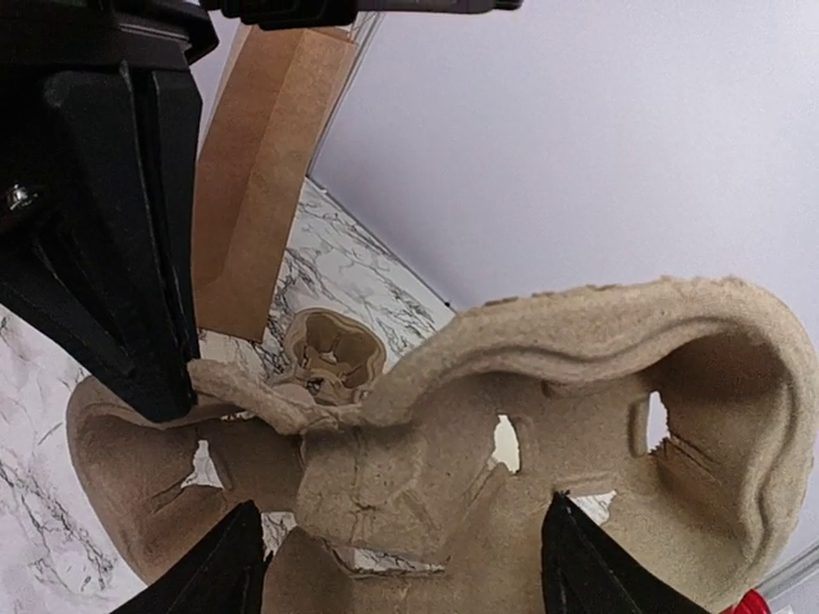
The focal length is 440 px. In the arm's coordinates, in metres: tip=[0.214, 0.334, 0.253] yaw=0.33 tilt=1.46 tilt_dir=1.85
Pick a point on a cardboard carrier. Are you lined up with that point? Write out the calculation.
Cardboard carrier: pixel (390, 472)
Spot straight below the gripper: (403, 526)
Offset right in the picture ≈ -0.007 m
Offset up in the picture ≈ 0.009 m
Picture right, in the arm's axes = (cos(yaw), sin(yaw)) = (cos(0.33), sin(0.33)) = (0.946, 0.324)
Picture up, in the arm's axes = (-sin(yaw), cos(yaw)) = (-0.324, 0.946)
Move = offset right × picture right + offset up × picture up = -0.007 × (0.946, 0.324) + 0.009 × (-0.324, 0.946) = (-0.010, 0.006) m
Goal = tip + move = (0.214, 0.334) + (-0.010, 0.006) = (0.204, 0.340) m
Length of the move = √((-0.010)² + 0.006²) = 0.012 m
Lined up (within 0.02 m)? 0.012 < 0.02, so yes
